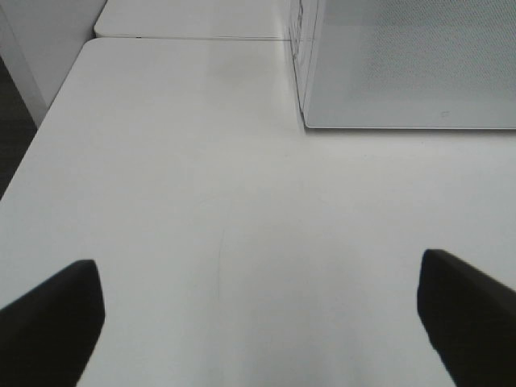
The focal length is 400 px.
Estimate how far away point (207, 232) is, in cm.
43.5
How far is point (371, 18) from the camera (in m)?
0.422
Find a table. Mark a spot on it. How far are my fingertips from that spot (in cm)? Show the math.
Where the fingertips would meet: pixel (256, 280), depth ≈ 12.1 cm
Table: pixel (193, 35), depth ≈ 71.3 cm
Forward = object depth − fingertip depth = 71.3 − 12.1 = 59.2 cm
Right of the fingertips ≈ -11.2 cm
Down from the fingertips ≈ -28.2 cm
Straight-line distance = √(forward² + right² + down²) = √(59.2² + (-11.2)² + (-28.2)²) = 66.5 cm
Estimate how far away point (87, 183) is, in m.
0.475
